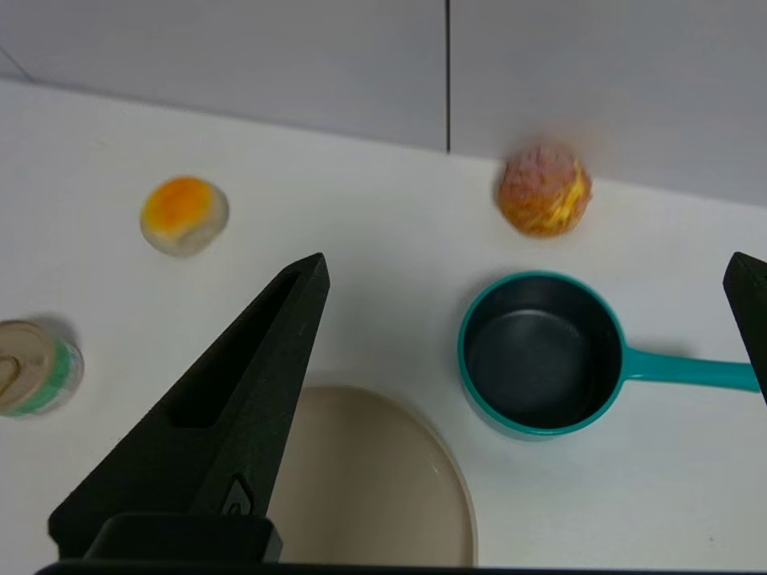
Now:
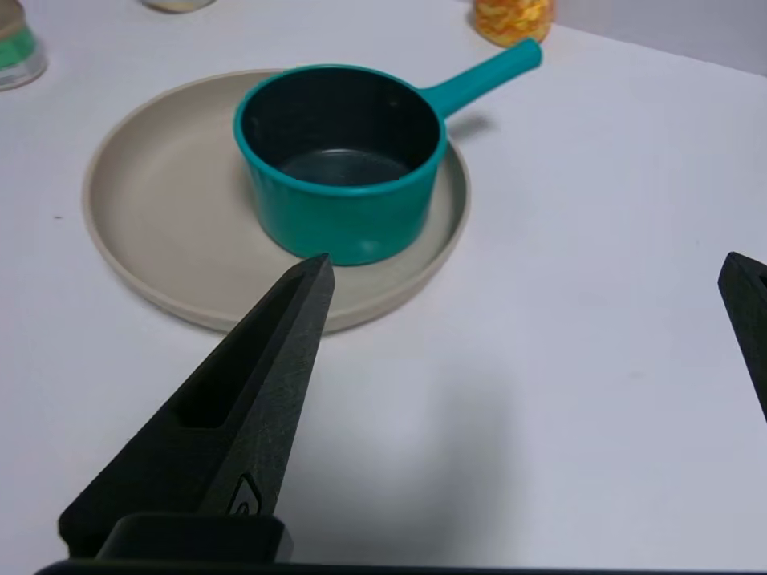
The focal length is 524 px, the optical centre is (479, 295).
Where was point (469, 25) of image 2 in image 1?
[498, 212]
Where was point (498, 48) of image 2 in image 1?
[529, 246]
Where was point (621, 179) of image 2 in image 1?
[650, 452]
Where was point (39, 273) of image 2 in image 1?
out of view
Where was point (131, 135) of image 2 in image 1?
hidden
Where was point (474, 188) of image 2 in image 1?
[491, 492]
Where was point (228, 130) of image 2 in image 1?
hidden
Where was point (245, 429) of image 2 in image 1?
on the gripper
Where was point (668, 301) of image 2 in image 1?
out of view
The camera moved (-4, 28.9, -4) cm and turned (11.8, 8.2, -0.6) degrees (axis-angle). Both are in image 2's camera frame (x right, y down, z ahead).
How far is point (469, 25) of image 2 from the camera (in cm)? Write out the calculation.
In image 1: (498, 212)
Lens distortion: small
With the camera's turn undone = (498, 212) rotated by (-11.8, -8.2, 0.6) degrees = (423, 320)
Disparity in y = 320 - 25 = 295 px
Pixels from centre = 320 - 295 = 25 px
Depth = (focal length * move down - pixels from centre * move ahead) / disparity = (524 * 28.9 - 25 * (-4)) / 295 = (15143.6 - (-100)) / 295 = 15243.6 / 295 = 51.7 cm
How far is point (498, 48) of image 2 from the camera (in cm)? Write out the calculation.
In image 1: (529, 246)
Lens distortion: small
With the camera's turn undone = (529, 246) rotated by (-11.8, -8.2, 0.6) degrees = (454, 355)
Disparity in y = 355 - 48 = 307 px
Pixels from centre = 355 - 295 = 60 px
Depth = (focal length * move down - pixels from centre * move ahead) / disparity = (524 * 28.9 - 60 * (-4)) / 307 = (15143.6 - (-240)) / 307 = 15383.6 / 307 = 50.1 cm
